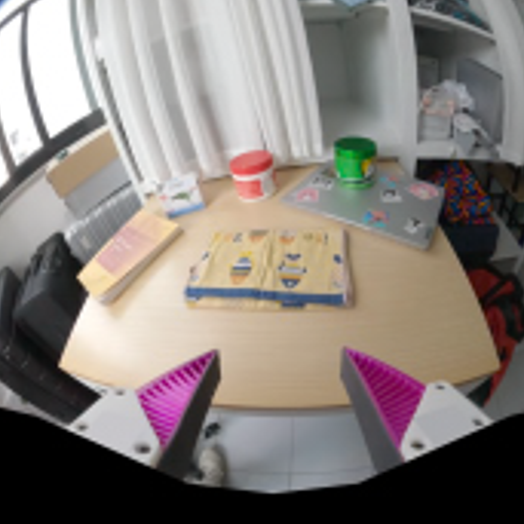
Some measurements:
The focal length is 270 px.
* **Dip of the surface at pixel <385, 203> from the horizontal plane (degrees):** 1 degree
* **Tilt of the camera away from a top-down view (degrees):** 46 degrees
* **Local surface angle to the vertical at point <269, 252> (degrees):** 88 degrees
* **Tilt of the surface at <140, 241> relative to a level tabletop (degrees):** 2 degrees
